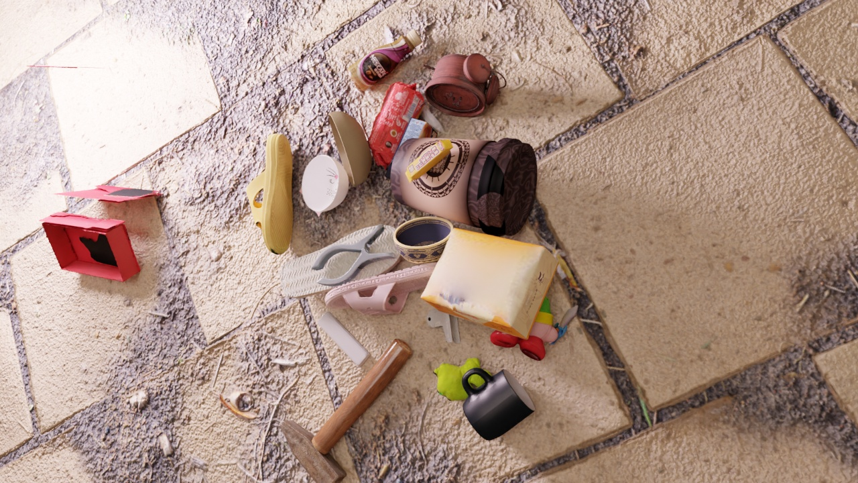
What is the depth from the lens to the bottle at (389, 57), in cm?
128.2
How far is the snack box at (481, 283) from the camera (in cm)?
104.0
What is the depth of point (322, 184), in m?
1.234
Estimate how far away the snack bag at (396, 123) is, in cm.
122.9
